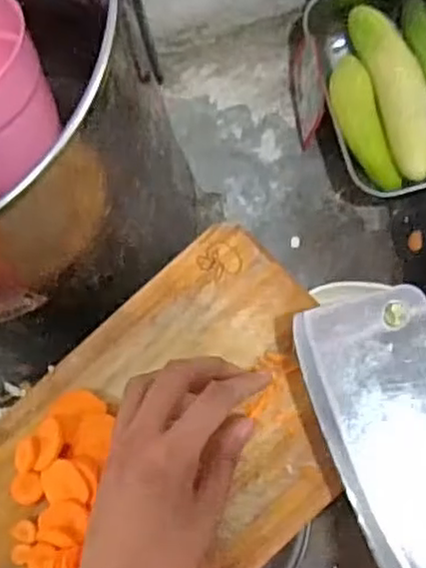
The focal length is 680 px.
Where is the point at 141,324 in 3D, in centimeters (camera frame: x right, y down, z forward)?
(-4.5, 2.7, 44.3)

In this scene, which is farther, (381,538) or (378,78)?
(378,78)

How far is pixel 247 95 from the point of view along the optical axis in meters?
0.66

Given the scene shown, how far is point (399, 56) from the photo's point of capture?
604mm

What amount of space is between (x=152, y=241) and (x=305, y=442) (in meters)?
0.18

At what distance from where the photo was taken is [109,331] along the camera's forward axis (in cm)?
44.5

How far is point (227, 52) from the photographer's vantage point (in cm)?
67.4

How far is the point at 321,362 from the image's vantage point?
1.207ft

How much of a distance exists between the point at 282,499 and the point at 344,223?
29.2cm

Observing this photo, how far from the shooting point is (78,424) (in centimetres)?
41.4

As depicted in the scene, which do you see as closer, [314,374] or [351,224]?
[314,374]

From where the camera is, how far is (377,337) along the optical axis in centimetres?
35.2

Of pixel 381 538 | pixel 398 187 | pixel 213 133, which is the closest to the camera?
pixel 381 538

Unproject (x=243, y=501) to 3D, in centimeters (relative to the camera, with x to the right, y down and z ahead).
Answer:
(1.8, 13.1, 39.7)

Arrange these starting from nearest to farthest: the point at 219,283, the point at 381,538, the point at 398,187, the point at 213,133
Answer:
the point at 381,538, the point at 219,283, the point at 398,187, the point at 213,133

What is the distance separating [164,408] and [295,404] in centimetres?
9.7

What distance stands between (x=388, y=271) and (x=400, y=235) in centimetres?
3.4

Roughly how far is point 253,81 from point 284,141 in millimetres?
65

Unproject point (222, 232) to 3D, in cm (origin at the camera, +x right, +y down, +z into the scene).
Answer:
(0.7, -3.1, 45.3)

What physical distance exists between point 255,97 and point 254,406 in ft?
1.13

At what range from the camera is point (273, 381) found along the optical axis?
1.366 feet

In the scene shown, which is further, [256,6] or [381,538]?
[256,6]

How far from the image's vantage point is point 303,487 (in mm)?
395
